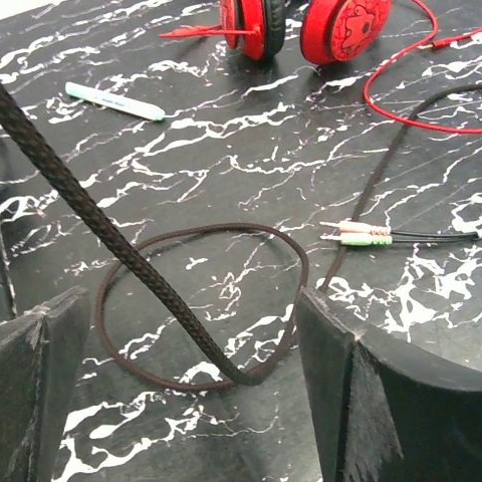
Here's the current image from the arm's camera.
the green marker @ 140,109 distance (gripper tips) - 32cm
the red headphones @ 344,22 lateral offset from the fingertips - Right by 13cm
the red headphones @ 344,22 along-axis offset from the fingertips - 31cm
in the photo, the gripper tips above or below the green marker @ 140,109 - Below
